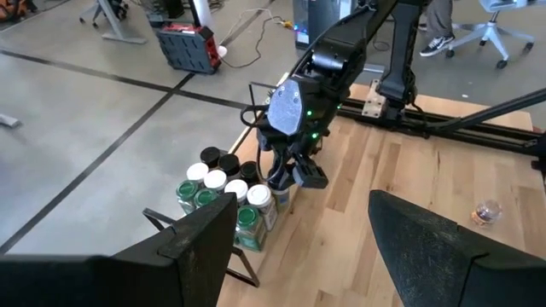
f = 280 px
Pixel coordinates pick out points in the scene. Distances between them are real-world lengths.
Measured point to point, the spot at [212, 119] and the spot at [27, 146] are 147 centimetres apart.
Of the spot at [27, 146] and the spot at [168, 71], the one sitting further away is the spot at [168, 71].
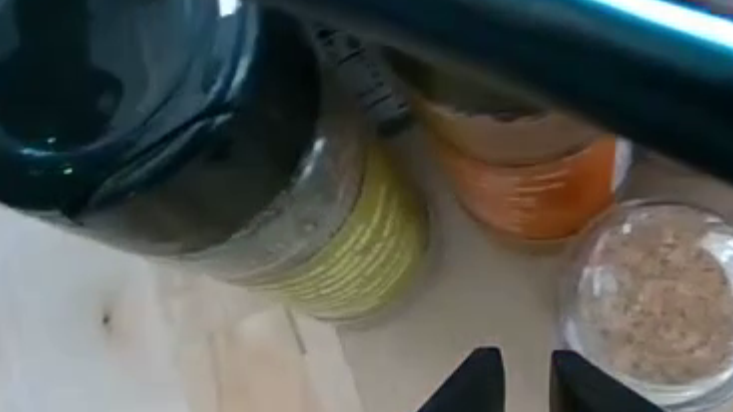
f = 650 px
Measured point to point, the spot at [410, 149] and the spot at [472, 105] are 10 centimetres apart.
Of the spot at [500, 279] and the spot at [292, 191], the one sitting further away is the spot at [500, 279].
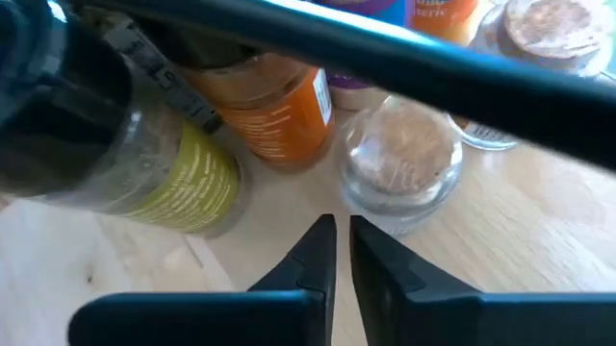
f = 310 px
Measured point to point, the spot at [461, 177] and the spot at [501, 30] are 7 centimetres apart.
Of the spot at [461, 177] and the spot at [75, 53], the one sitting further away is the spot at [461, 177].
